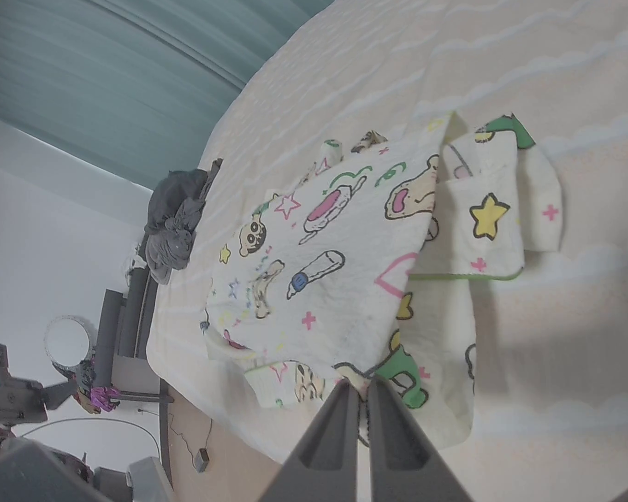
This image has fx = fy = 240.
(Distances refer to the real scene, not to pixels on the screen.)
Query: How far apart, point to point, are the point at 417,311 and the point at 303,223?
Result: 106 mm
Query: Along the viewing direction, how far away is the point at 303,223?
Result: 178 mm
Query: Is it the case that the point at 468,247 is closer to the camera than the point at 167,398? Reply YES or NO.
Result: YES
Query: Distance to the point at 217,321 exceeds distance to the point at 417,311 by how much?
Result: 129 mm
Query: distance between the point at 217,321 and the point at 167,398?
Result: 2507 mm
